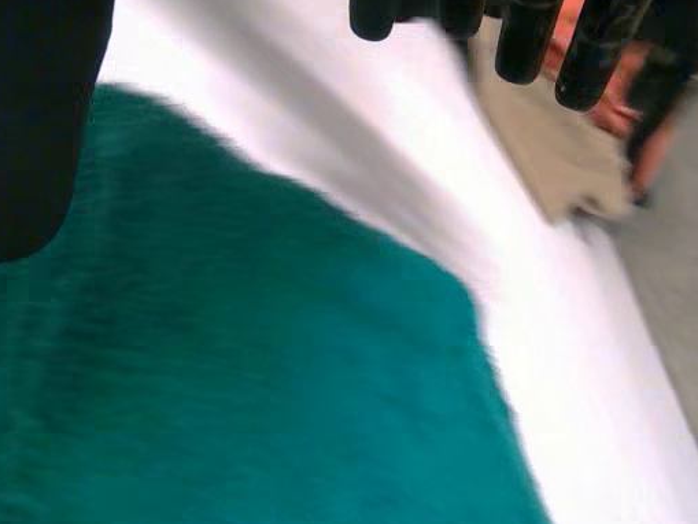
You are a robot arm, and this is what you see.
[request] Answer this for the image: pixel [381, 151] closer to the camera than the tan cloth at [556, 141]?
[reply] Yes
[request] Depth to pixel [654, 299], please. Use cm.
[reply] 75.4 cm
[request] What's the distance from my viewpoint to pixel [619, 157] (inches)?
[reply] 23.7 in
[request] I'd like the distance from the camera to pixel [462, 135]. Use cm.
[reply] 50.5 cm
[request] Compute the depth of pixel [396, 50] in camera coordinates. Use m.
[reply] 0.480 m
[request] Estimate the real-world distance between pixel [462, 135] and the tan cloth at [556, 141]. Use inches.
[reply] 6.0 in
